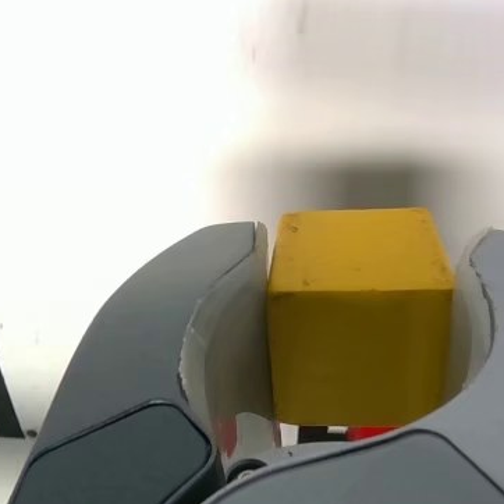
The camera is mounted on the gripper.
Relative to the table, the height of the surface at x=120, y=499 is 18.2 cm.
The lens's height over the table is 22.0 cm.
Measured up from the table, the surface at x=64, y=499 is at 18.2 cm.
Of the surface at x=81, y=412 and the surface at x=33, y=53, the surface at x=81, y=412 is higher.
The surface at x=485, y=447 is 18.0 cm above the table.
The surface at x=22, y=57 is 0.0 cm above the table.
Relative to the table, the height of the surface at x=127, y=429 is 17.2 cm.
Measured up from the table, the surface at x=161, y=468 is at 17.8 cm.
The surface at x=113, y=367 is 16.1 cm above the table.
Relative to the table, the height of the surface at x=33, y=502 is 18.3 cm.
